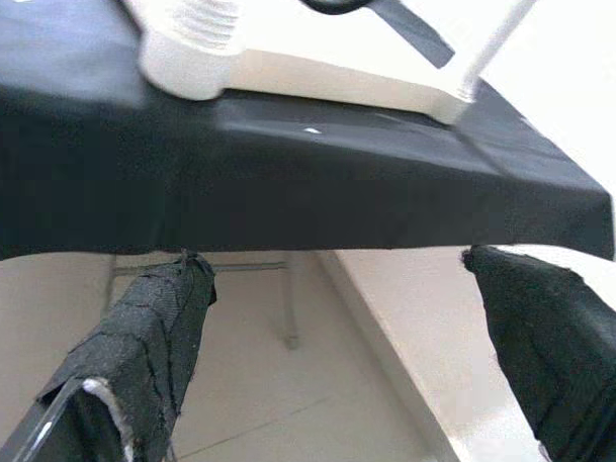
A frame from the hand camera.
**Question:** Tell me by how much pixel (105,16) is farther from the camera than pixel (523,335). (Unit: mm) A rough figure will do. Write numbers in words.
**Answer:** Two hundred eighteen millimetres.

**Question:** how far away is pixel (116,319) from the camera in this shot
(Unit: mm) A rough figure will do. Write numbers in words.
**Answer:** Sixty-nine millimetres.

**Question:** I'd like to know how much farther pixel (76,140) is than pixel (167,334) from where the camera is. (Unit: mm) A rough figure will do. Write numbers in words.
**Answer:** One hundred forty-nine millimetres.

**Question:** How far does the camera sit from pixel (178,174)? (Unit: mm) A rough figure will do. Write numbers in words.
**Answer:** Two hundred sixty millimetres.

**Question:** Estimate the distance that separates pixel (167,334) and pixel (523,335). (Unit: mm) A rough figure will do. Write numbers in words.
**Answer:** Sixty-eight millimetres.

